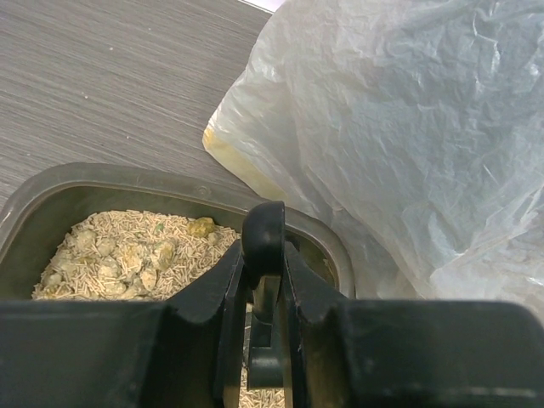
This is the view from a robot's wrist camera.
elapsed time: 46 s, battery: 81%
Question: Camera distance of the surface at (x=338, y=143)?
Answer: Roughly 17 centimeters

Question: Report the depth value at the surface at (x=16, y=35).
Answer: Roughly 36 centimeters

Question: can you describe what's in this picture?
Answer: a dark gripper reaches over a grey-green tub of pale pellet-like litter with clumps in it, next to a crumpled whitish plastic bag.

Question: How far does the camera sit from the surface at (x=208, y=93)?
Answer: Roughly 38 centimeters

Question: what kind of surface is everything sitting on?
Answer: it's a grey surface with a fine streaky, wood-grain look.

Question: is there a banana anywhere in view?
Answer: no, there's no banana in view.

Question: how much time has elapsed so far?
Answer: 46 seconds have elapsed.

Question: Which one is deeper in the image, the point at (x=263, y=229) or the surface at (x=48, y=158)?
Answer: The surface at (x=48, y=158)

